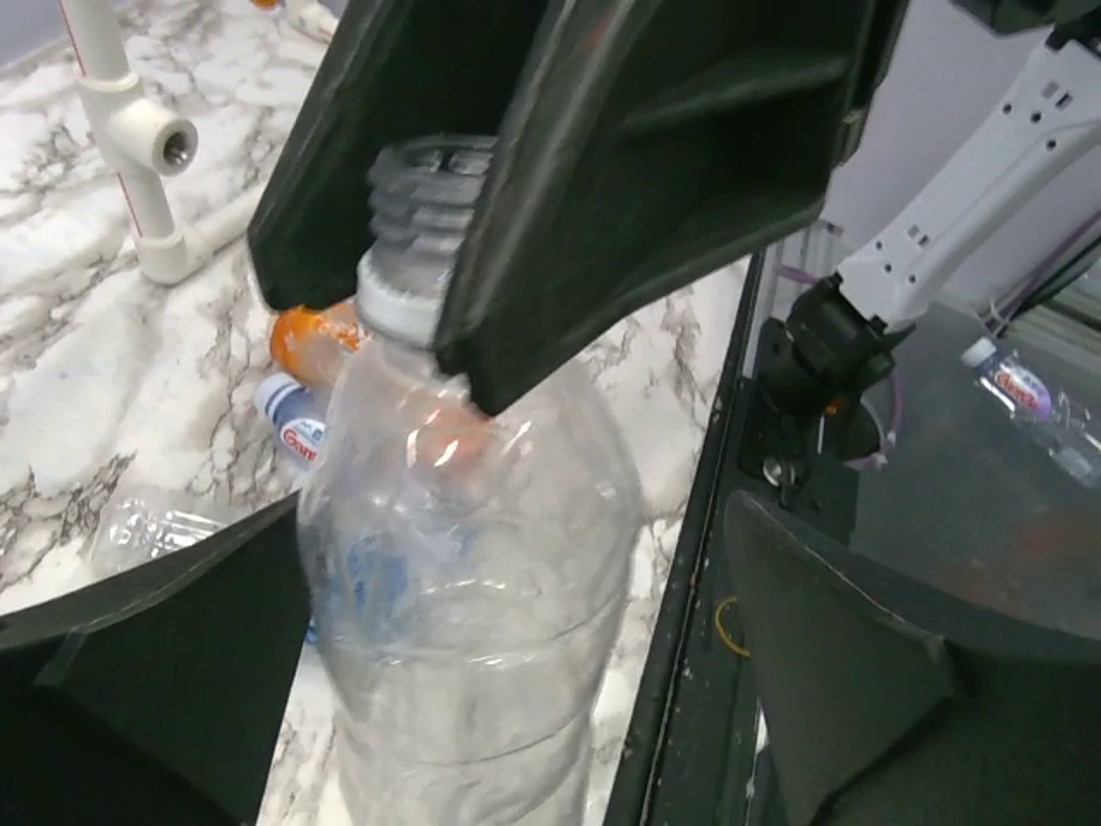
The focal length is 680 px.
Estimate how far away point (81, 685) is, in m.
0.071
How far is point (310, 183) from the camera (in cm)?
8.6
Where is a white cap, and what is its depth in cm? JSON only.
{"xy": [984, 348], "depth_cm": 70.5}
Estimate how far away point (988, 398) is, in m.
0.720
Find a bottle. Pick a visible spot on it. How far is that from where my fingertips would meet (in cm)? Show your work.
Where the fingertips would meet: pixel (525, 507), depth ~ 14.9 cm
Bottle: pixel (1053, 420), depth ~ 68.7 cm
Ahead = object depth - fingertip depth = 68.7 - 14.9 = 53.8 cm
Right of the fingertips ~ 51.9 cm
Down from the fingertips ~ -1.9 cm
Distance = sqrt(ahead**2 + right**2 + down**2) = sqrt(53.8**2 + 51.9**2 + (-1.9)**2) = 74.8 cm
